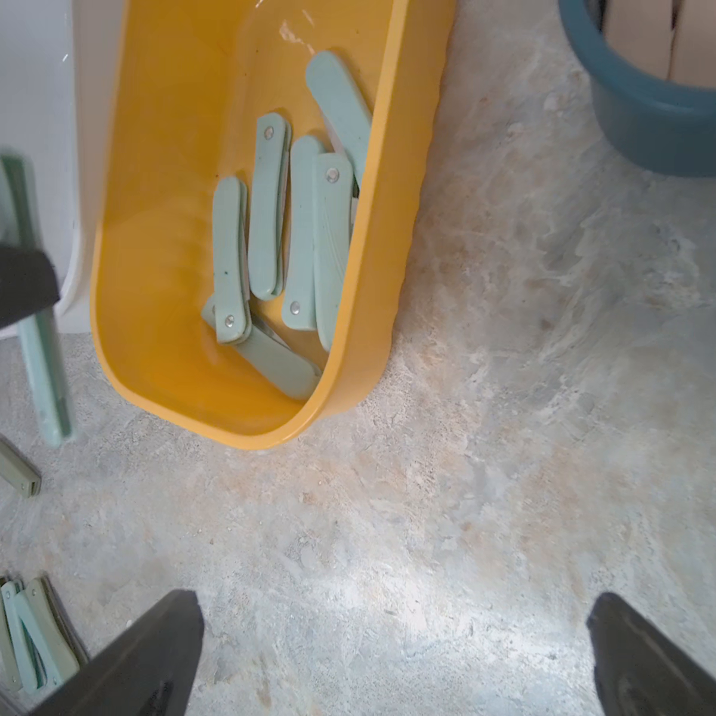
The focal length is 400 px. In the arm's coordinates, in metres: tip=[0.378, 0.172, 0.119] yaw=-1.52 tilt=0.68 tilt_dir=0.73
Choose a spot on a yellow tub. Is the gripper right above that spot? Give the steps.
Yellow tub: pixel (214, 58)
Spot straight below the gripper: (494, 505)
Gap right in the image ≈ -0.158 m
Gap up in the image ≈ 0.235 m
Image right, in the arm's axes = (cos(yaw), sin(yaw)) = (cos(-1.52), sin(-1.52)) = (0.051, -0.999)
Image up, in the arm's axes = (-sin(yaw), cos(yaw)) = (0.999, 0.051)
Move = gap right × image right + gap up × image up = -0.158 × (0.051, -0.999) + 0.235 × (0.999, 0.051) = (0.227, 0.170) m
Target = tip + move = (0.378, 0.172) + (0.227, 0.170) = (0.605, 0.342) m
Distance to move = √(0.227² + 0.170²) = 0.284 m
Lined up (within 0.02 m)? 0.284 ≥ 0.02, so no
